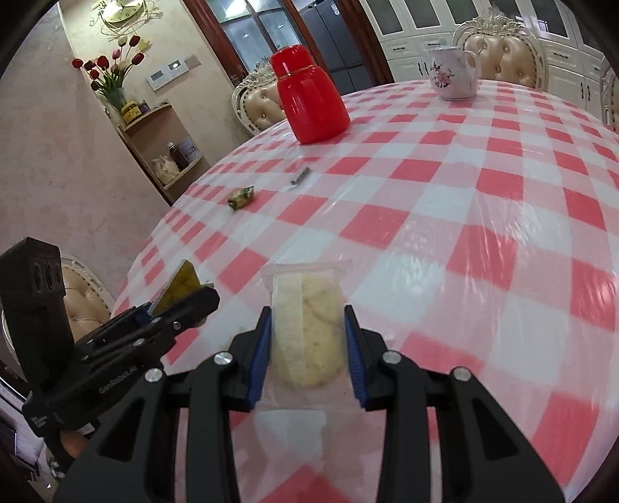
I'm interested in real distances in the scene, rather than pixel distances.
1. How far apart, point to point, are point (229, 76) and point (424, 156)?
143.5 cm
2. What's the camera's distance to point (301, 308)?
10.8 cm.
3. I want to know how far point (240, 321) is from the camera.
Approximately 21.5 cm.
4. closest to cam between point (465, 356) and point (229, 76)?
It's point (465, 356).
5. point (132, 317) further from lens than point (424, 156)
No
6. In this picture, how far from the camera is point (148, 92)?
Depth: 86.3 cm.
